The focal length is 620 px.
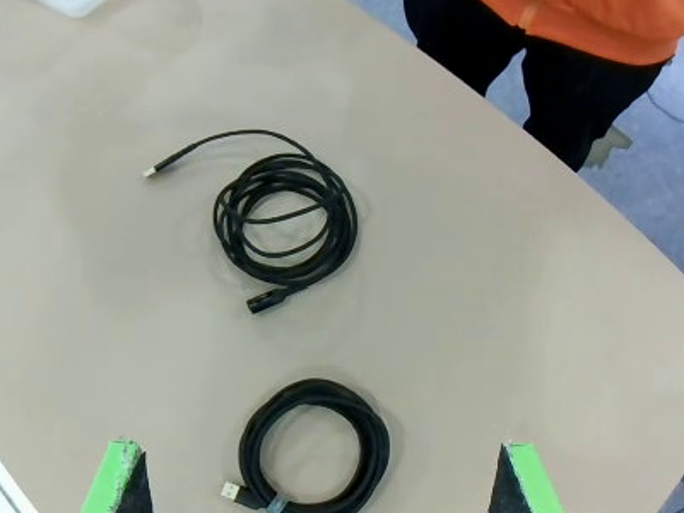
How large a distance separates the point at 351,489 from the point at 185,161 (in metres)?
0.351

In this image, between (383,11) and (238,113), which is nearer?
(238,113)

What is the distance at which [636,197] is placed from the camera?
5.236 ft

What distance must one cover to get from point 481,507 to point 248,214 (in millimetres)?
339

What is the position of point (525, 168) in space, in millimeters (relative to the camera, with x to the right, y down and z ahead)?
(186, -90, 607)

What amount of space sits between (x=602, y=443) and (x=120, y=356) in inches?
17.49

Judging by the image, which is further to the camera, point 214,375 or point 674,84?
point 674,84

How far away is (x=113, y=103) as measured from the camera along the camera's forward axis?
0.629 metres

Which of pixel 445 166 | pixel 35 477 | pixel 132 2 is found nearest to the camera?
pixel 35 477

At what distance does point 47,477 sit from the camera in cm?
48.8

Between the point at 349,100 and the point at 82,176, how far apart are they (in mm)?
286

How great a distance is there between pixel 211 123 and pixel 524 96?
1.312 metres

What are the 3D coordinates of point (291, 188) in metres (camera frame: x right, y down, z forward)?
(-0.048, -0.065, 0.589)

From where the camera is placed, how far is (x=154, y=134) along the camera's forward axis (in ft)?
2.015

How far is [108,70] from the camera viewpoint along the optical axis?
64.6cm

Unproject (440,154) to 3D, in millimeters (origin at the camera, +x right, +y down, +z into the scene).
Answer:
(98, -102, 610)

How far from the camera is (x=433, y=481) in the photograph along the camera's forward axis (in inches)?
19.58

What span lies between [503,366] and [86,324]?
383 millimetres

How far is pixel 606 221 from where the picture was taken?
0.588 meters

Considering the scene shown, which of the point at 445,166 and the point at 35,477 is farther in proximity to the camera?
the point at 445,166

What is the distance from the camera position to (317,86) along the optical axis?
637 millimetres

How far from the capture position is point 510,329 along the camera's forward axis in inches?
21.50

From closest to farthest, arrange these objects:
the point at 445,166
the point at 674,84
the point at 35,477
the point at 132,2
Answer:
1. the point at 35,477
2. the point at 445,166
3. the point at 132,2
4. the point at 674,84
